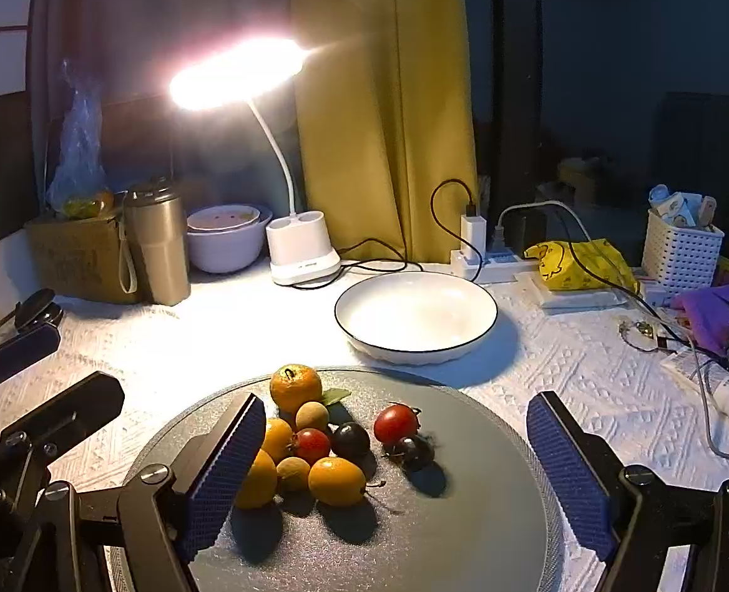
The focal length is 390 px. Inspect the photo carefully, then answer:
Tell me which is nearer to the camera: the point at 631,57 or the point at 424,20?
the point at 424,20

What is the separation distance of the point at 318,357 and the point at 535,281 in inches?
11.63

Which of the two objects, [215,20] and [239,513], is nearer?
[239,513]

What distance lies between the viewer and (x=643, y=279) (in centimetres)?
42.1

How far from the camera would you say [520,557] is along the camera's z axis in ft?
0.585

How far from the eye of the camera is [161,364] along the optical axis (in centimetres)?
37.5

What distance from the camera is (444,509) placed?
21.9cm

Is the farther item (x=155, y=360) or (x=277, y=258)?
(x=277, y=258)

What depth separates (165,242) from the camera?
448 millimetres

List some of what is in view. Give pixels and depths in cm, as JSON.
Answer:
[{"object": "white bowl", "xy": [417, 315], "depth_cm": 44.2}, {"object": "fruits", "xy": [326, 443], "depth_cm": 25.9}, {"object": "grey mat", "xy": [402, 567], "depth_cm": 18.4}]

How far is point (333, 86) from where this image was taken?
0.468 metres

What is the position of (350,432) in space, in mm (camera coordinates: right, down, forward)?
(-11, 98, 263)

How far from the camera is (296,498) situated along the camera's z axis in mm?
234

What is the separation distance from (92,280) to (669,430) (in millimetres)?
723

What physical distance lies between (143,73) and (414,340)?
24.25 inches

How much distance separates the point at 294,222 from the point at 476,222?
0.265 meters

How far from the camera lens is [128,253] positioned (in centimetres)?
44.6

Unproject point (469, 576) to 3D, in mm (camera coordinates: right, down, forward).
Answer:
(57, 164, 174)
